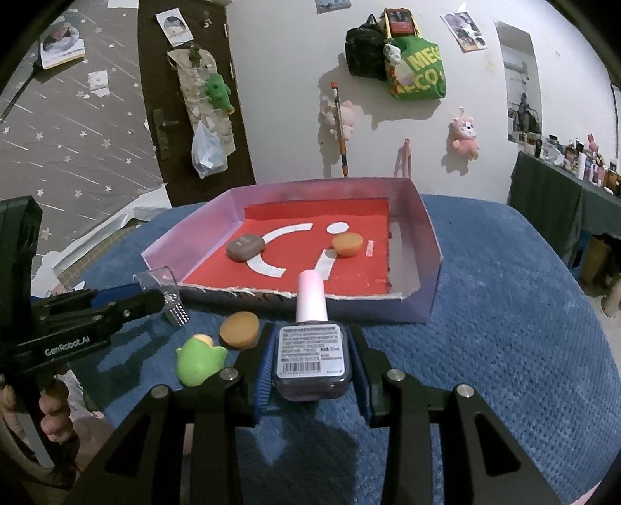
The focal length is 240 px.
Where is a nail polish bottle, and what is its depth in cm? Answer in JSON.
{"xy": [311, 369], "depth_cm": 9.4}
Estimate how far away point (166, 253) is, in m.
0.28
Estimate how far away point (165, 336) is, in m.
0.22
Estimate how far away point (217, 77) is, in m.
0.93
